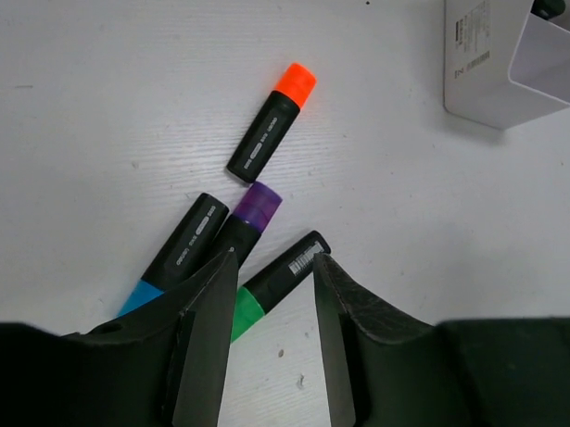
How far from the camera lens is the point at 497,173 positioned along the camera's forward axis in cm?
38.2

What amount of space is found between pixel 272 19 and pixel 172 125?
5.09 inches

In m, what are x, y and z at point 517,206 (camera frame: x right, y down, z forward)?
(0.252, -0.008, 0.387)

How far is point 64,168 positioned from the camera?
237 mm

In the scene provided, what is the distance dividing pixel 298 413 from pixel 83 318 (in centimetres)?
16.8

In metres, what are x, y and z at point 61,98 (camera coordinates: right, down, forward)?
(-0.149, -0.076, 0.242)

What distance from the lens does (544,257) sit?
0.392 metres

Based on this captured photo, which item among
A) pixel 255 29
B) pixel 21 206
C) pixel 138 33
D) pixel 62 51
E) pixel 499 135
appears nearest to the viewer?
pixel 21 206

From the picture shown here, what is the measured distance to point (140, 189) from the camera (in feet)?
0.826

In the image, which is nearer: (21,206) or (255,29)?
(21,206)

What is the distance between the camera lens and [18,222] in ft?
0.734

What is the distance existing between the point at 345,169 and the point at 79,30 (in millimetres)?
223

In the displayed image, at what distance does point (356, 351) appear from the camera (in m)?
0.060

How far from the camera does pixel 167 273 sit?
0.236 m

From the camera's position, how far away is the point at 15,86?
0.766 ft

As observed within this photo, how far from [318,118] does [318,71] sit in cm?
4.3

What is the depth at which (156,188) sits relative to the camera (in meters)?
0.256

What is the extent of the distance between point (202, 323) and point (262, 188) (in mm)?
181

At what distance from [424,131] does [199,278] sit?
12.09 inches

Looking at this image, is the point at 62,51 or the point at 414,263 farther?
the point at 414,263

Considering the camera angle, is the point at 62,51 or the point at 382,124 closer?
the point at 62,51

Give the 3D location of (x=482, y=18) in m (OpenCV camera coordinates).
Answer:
(0.182, -0.179, 0.333)

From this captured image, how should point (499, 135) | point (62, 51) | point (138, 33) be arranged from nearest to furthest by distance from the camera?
point (62, 51)
point (138, 33)
point (499, 135)
